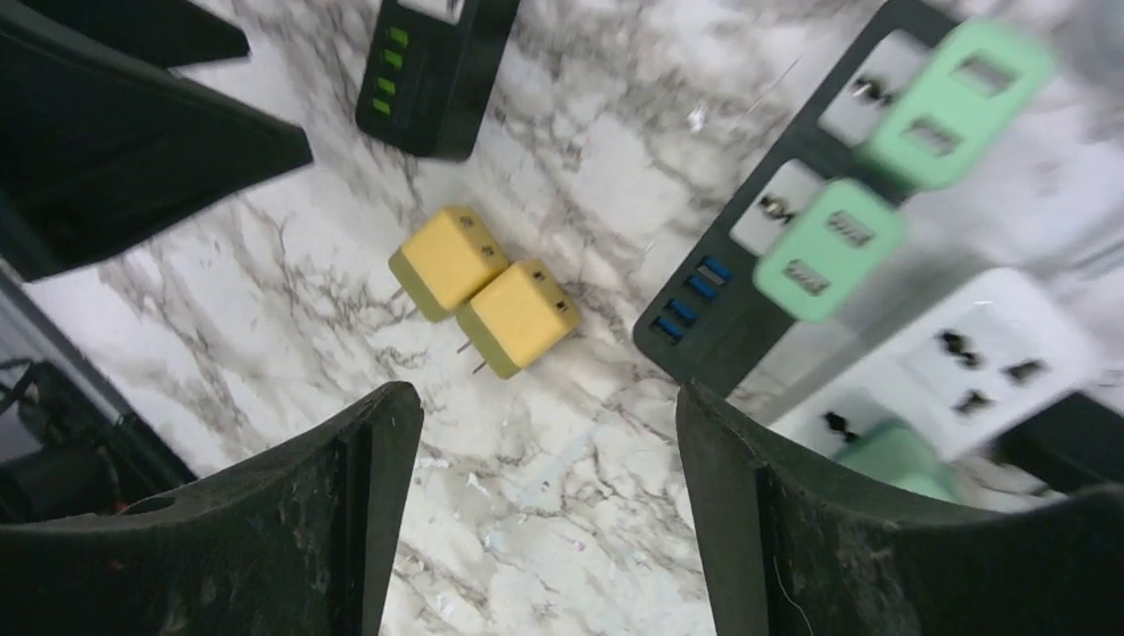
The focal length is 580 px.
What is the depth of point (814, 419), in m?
0.224
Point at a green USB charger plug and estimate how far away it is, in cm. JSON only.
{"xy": [989, 69], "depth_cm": 14.5}
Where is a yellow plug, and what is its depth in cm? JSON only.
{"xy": [447, 261], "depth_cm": 27.3}
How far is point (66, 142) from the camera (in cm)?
15.1
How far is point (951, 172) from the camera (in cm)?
15.2
